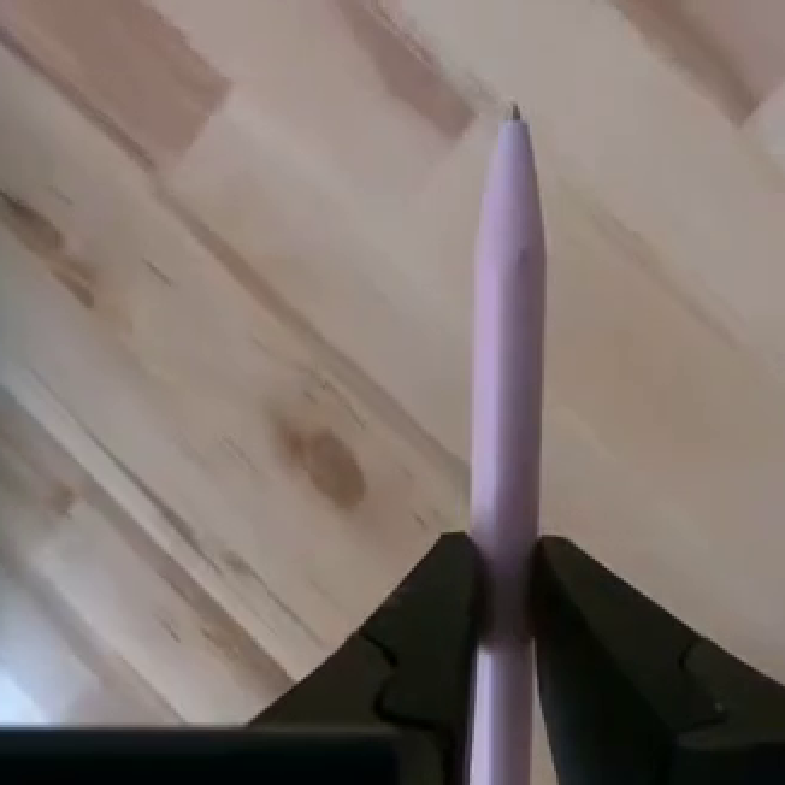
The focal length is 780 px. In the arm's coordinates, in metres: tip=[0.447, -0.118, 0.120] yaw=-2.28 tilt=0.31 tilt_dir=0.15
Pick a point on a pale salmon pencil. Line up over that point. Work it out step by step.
Pale salmon pencil: pixel (509, 384)
Where the gripper would land: (583, 441)
Error right in the image: about 0.000 m
Error up in the image: about 0.028 m
Image right, in the arm's axes = (cos(yaw), sin(yaw)) = (cos(-2.28), sin(-2.28)) = (-0.651, -0.759)
Image up, in the arm's axes = (-sin(yaw), cos(yaw)) = (0.759, -0.651)
Move = error right * image right + error up * image up = 0.000 * (-0.651, -0.759) + 0.028 * (0.759, -0.651) = (0.021, -0.018) m
Goal = tip + move = (0.447, -0.118) + (0.021, -0.018) = (0.468, -0.136) m
Distance to move = sqrt(0.021^2 + (-0.018)^2) = 0.028 m
Lined up before the move (within 0.02 m)? 0.028 >= 0.02, so no
